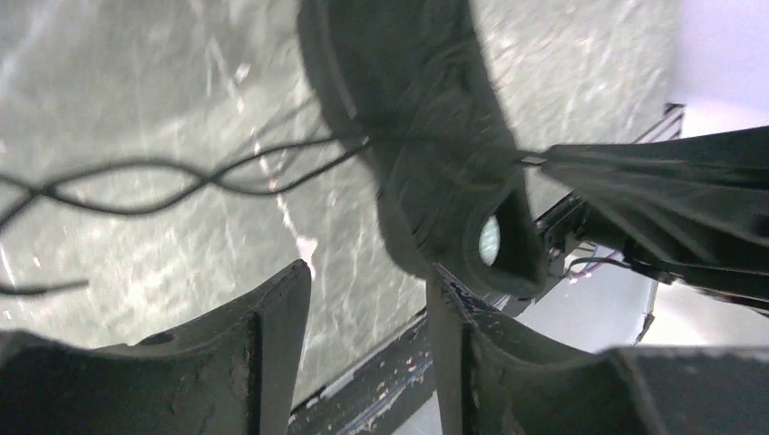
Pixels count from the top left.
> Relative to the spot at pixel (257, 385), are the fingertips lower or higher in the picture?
higher
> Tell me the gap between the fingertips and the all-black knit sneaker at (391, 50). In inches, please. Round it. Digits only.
5
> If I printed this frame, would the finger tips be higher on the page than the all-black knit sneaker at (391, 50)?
no
